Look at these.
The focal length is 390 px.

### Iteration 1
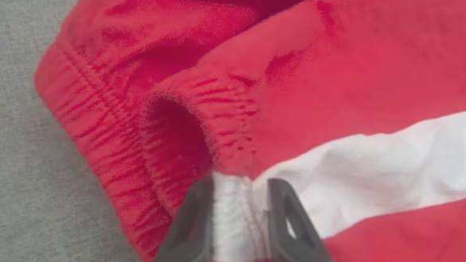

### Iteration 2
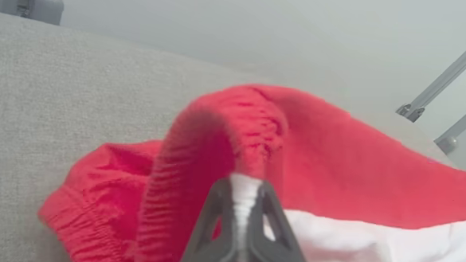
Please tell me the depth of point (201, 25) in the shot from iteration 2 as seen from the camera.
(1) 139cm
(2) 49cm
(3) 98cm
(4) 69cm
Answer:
4
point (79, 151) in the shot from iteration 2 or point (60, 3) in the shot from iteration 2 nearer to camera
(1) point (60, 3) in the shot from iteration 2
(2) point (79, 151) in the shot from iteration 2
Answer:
2
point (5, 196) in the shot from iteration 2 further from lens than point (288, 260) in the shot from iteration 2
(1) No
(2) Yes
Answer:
2
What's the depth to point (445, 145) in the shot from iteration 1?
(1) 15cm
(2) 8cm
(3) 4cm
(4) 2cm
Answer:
1
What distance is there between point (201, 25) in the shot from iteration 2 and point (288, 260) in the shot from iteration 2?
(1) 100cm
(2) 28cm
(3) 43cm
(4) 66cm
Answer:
4
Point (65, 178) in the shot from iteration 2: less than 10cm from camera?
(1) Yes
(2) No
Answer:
2
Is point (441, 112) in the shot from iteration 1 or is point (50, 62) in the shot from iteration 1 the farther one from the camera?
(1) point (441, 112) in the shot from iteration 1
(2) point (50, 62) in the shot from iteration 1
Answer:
1
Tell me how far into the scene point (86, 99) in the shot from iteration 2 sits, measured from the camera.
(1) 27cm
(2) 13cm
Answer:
1
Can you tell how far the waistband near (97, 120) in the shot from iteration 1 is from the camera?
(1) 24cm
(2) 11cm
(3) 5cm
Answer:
2
